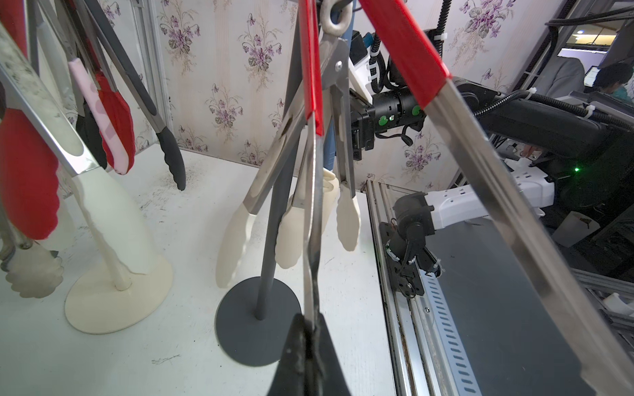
The spot at pixel (270, 261) is less than 0.7 meters from camera, true? yes
distance from camera to the spot at pixel (240, 167)? (Unit: meters) 0.719 meters
Checking: how far is the spot at pixel (356, 308) from my camera right now? (Unit: meters) 0.440 meters
